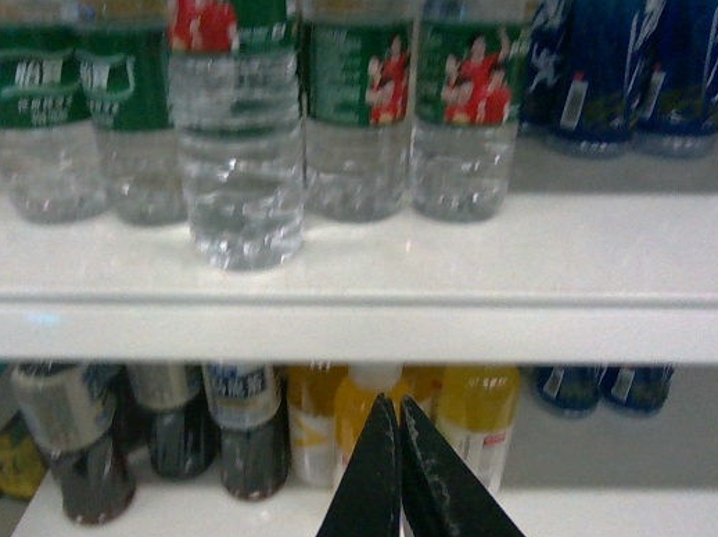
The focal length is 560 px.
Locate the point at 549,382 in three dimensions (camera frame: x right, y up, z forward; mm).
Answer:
(210, -127, 616)

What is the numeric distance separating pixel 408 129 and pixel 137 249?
17.5 centimetres

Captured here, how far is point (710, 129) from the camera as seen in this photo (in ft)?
1.532

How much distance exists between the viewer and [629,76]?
0.445 m

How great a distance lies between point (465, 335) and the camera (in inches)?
11.19

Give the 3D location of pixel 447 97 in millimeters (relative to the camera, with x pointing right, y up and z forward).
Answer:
(49, 96, 318)

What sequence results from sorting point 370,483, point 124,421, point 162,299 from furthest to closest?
1. point 124,421
2. point 162,299
3. point 370,483

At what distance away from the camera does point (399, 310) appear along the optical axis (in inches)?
11.01

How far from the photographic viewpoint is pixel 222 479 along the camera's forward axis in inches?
20.17

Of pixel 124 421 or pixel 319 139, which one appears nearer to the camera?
pixel 319 139

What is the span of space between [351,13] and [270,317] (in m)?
0.164

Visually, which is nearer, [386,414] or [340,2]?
[386,414]

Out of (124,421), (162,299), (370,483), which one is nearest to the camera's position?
(370,483)

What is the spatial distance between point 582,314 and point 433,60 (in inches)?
6.31

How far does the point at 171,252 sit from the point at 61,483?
0.283 metres

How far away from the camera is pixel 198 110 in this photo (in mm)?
257

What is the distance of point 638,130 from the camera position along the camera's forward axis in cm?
48.5

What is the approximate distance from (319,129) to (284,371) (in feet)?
0.766

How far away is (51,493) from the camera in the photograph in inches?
20.24

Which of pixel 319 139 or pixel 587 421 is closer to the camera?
pixel 319 139

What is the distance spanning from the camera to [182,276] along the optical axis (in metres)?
0.294

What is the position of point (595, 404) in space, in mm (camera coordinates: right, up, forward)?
(262, -152, 619)

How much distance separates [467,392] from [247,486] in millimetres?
221
